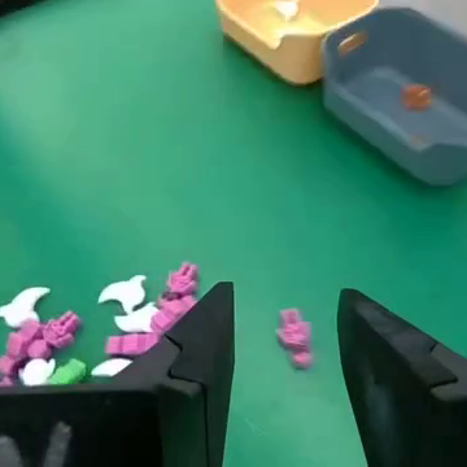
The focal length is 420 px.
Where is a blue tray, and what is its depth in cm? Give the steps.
Pixel: (439, 90)
Endpoints: (376, 147), (461, 35)
Apparent size = √((461 − 376)² + (147 − 35)²) = 141 px
True size ≈ 11.2 cm
Depth = focal length × true size / apparent size = 420 × 11.2 / 141 = 33.4 cm
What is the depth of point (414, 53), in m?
0.353
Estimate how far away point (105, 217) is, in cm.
30.7
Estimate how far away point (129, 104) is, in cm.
38.0
